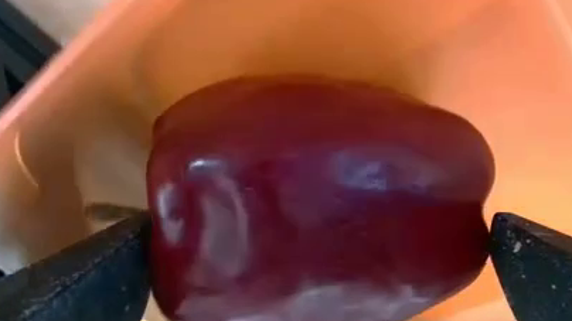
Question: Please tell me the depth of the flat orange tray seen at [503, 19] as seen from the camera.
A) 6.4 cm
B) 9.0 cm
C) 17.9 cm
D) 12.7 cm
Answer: D

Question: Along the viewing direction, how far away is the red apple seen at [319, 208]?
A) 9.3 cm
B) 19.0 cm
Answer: A

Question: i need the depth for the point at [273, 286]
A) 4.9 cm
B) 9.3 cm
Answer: B

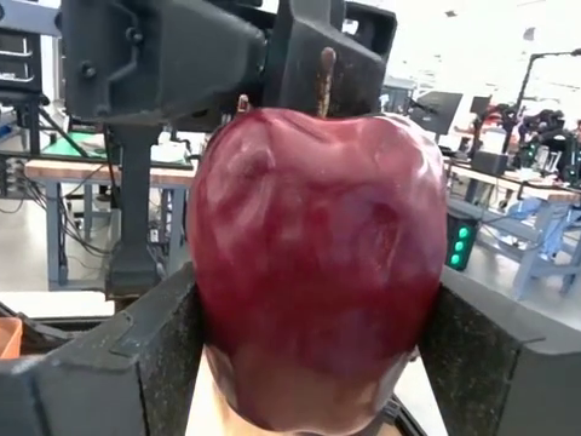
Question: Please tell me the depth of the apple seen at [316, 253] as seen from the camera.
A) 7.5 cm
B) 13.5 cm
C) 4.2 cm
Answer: A

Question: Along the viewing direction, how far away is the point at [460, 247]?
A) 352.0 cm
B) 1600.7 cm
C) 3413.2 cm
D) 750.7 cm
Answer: A

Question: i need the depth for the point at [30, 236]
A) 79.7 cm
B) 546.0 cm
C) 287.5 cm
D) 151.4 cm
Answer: C

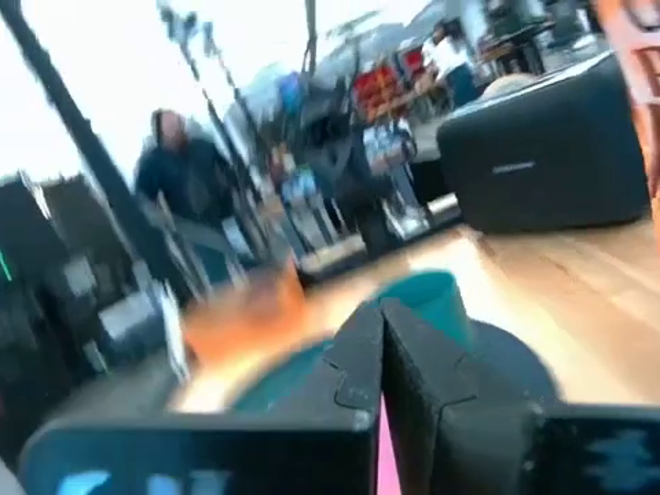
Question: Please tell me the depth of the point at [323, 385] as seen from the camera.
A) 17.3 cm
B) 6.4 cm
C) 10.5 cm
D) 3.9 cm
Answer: B

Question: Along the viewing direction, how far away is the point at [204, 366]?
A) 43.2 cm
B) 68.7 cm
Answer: B

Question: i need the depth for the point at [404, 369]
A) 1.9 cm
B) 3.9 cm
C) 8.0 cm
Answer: C

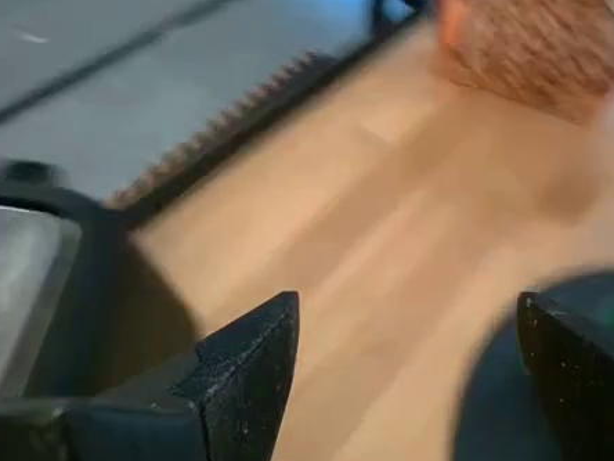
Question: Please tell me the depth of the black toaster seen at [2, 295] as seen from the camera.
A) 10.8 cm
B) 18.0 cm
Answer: B

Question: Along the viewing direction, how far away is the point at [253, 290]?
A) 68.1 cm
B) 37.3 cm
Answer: B

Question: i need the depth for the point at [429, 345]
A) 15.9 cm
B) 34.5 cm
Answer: B

